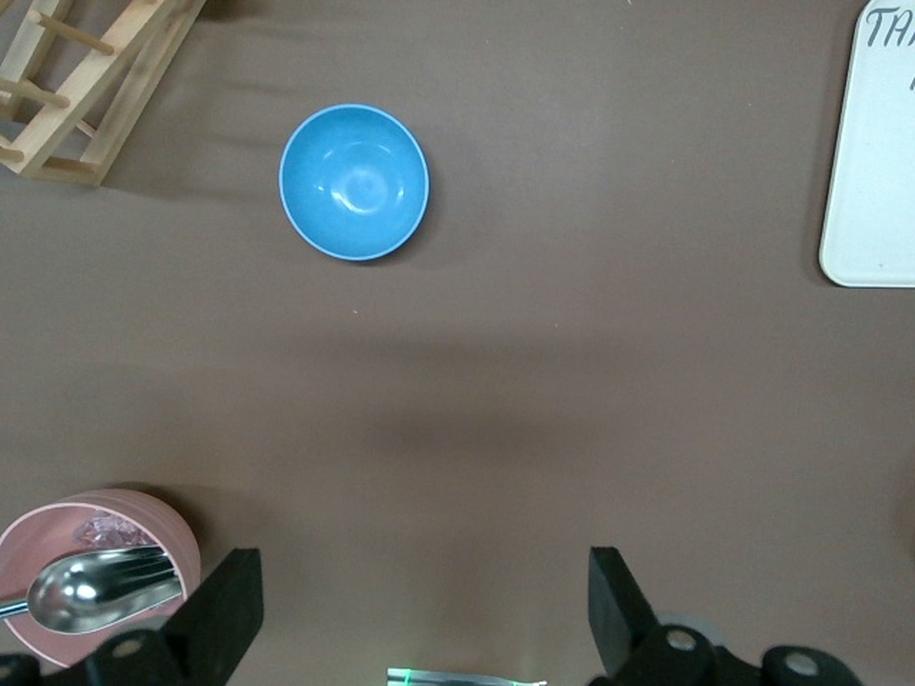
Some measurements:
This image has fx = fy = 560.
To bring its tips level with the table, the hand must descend 417 millimetres.
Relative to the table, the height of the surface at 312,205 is 32 millimetres.
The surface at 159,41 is 17 millimetres above the table.
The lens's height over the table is 564 millimetres.
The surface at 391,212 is 18 millimetres above the table.
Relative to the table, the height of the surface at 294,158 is 47 millimetres.
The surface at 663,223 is 0 millimetres above the table.
